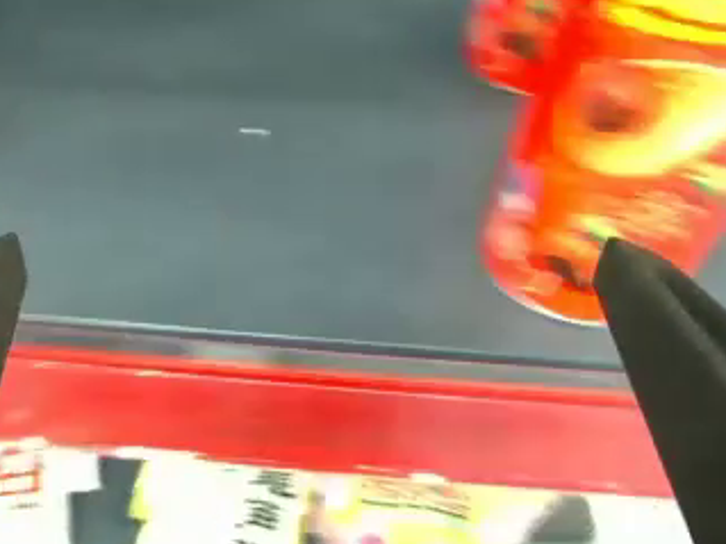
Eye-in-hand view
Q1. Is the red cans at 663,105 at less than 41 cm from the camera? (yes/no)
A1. Yes.

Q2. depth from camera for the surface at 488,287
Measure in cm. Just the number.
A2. 26.8

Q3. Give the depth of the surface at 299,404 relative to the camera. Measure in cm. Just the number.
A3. 24.6

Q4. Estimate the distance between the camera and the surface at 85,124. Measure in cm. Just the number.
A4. 31.3

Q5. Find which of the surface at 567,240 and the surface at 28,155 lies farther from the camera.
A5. surface at 28,155

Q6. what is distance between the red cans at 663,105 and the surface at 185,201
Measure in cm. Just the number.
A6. 16.7

